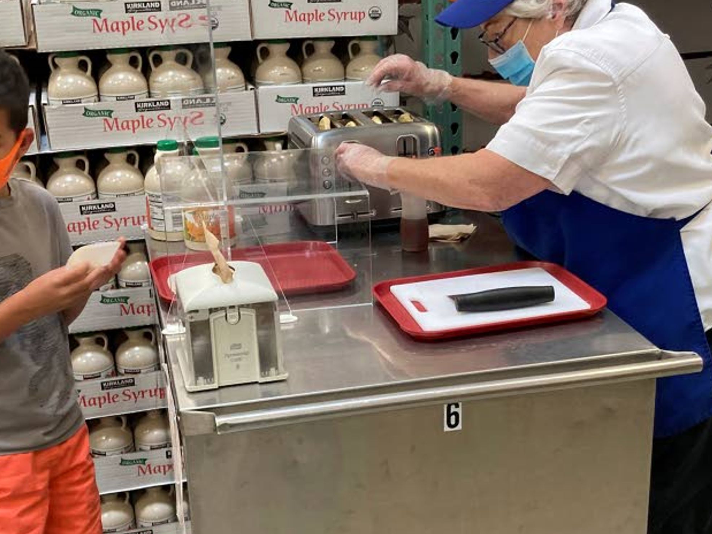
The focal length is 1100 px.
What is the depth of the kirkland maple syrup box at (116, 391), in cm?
272.1
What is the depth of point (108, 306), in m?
2.65
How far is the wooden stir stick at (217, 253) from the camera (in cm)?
167.9
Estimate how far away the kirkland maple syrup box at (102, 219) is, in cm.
257.6
